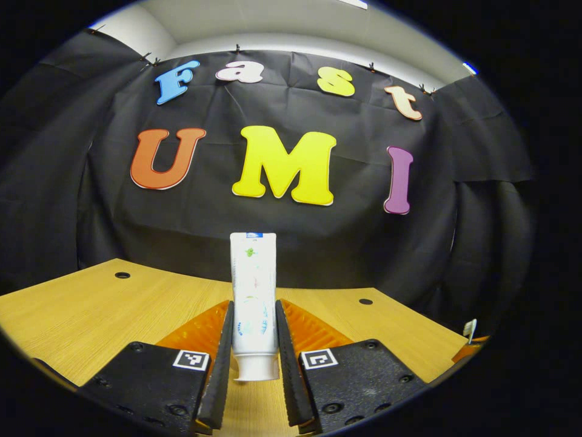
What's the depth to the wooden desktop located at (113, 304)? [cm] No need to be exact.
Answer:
about 25 centimeters
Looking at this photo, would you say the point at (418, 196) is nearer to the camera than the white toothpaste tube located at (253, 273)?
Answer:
no
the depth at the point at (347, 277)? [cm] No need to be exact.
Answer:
about 68 centimeters
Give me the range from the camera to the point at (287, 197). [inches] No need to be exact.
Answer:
about 25 inches
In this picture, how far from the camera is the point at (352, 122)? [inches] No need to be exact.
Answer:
about 27 inches
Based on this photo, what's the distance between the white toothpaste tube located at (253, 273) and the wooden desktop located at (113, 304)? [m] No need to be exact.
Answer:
about 0.43 meters
